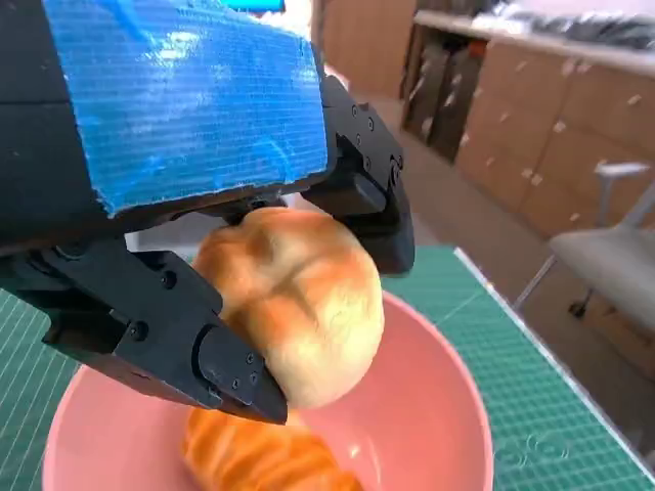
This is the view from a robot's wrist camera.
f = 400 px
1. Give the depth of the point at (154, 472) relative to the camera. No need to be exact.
About 20 centimetres from the camera.
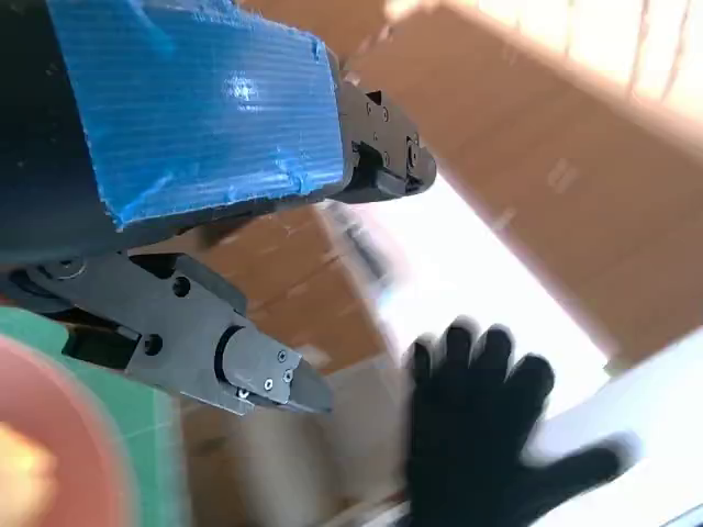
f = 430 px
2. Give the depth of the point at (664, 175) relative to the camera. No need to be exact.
About 176 centimetres from the camera.
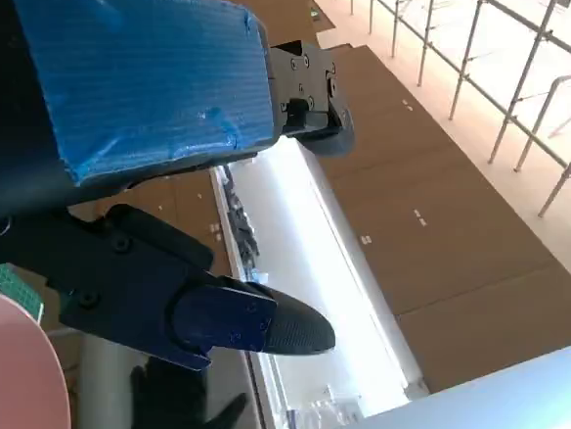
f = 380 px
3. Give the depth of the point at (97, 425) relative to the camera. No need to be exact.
About 114 centimetres from the camera.
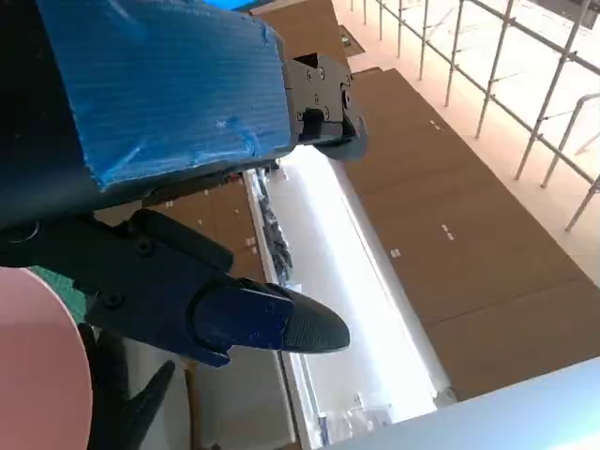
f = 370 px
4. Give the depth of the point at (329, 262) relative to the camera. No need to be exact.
About 273 centimetres from the camera.
